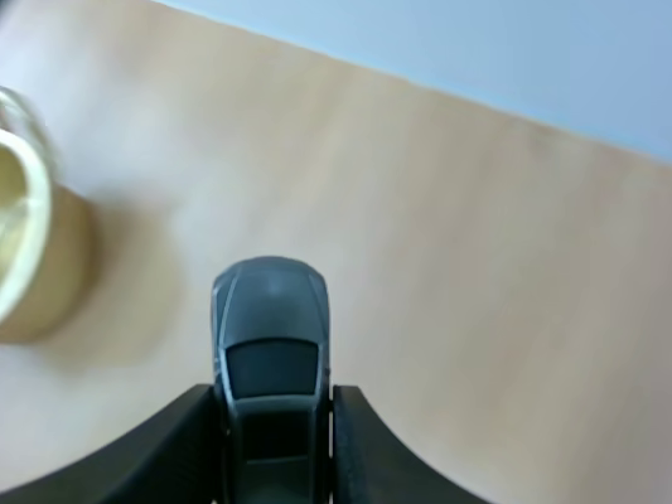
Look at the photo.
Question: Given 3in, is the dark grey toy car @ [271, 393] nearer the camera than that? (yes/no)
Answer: No

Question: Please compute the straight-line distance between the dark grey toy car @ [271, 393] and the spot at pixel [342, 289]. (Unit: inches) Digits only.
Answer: 7.9

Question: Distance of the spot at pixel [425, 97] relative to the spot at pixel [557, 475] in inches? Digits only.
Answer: 9.2

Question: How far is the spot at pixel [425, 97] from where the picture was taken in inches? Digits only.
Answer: 12.7

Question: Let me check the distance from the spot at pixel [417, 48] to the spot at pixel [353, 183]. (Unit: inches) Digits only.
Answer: 3.8

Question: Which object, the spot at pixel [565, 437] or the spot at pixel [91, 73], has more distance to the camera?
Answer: spot at pixel [91, 73]

